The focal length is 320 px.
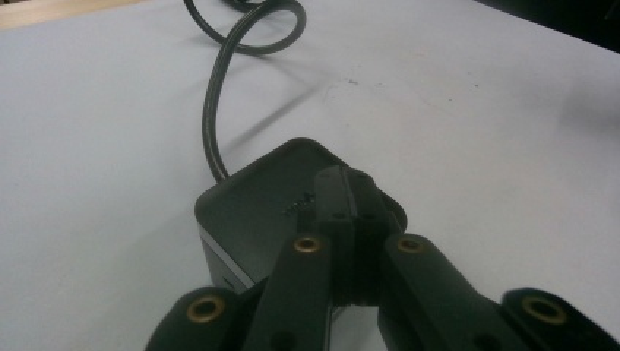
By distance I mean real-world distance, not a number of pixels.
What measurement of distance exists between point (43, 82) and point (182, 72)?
0.092 m

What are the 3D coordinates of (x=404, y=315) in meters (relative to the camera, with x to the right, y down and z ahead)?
(0.019, 0.027, 0.062)

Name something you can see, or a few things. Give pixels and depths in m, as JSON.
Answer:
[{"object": "black cube power socket", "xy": [249, 209], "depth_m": 0.109}]

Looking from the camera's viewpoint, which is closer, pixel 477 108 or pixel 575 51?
pixel 477 108

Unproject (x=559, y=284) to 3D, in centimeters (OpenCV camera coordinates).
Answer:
(13.9, 6.0, 17.5)

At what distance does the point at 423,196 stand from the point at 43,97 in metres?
0.261

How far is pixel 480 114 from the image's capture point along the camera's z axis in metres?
0.272

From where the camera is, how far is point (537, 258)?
185 mm

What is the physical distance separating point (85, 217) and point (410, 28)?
1.193 ft

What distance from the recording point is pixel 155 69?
0.817 feet

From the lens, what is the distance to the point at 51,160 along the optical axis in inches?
7.14

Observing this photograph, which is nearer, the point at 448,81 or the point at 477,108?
the point at 477,108

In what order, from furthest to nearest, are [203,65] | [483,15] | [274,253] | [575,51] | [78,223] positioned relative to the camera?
1. [483,15]
2. [575,51]
3. [203,65]
4. [78,223]
5. [274,253]

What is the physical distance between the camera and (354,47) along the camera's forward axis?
0.317 m

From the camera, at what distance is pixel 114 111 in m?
0.212

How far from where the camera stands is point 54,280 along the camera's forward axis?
0.141 meters

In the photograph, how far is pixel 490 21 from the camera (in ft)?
1.362

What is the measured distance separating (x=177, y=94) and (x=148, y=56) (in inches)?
2.27
